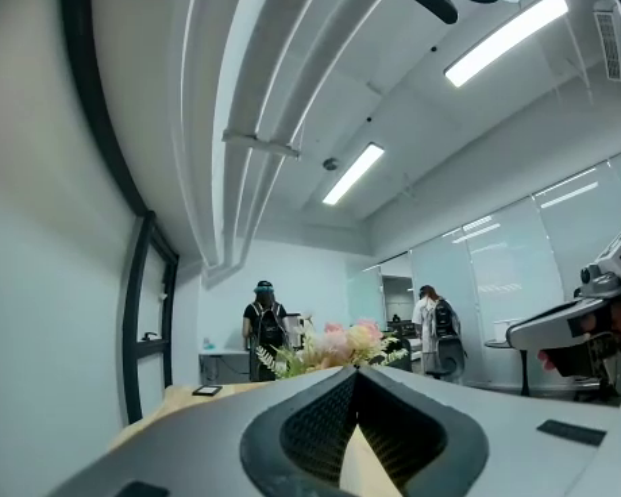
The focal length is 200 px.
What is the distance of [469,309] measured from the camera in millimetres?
2315

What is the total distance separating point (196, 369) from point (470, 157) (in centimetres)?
474.8

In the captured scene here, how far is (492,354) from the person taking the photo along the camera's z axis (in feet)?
5.999

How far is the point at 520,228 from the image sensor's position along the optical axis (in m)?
1.790

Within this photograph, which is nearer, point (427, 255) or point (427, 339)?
point (427, 339)

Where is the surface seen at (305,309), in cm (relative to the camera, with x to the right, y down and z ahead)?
(-10.8, 110.7, 360.6)

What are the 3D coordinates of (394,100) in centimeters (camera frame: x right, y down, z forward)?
(93.0, -184.5, 207.3)

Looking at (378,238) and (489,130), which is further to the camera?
(378,238)

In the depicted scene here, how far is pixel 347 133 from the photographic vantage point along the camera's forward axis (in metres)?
2.573

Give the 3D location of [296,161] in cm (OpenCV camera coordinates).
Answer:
(-24.6, -134.0, 309.7)

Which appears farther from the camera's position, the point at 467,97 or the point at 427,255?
the point at 427,255

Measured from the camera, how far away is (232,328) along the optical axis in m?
3.059

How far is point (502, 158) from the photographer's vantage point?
6.667 ft

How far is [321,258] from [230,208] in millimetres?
2599

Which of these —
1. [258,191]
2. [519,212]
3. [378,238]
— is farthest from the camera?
[378,238]

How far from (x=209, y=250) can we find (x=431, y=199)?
3.641 meters

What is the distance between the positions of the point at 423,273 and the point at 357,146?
2432 mm

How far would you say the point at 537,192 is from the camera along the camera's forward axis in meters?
1.582

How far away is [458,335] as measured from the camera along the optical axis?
69.63 inches

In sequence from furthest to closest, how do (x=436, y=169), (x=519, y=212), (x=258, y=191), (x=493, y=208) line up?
1. (x=436, y=169)
2. (x=493, y=208)
3. (x=519, y=212)
4. (x=258, y=191)

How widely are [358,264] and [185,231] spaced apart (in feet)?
11.488

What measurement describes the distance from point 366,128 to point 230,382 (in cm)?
388.0

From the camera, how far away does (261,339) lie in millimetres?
1987
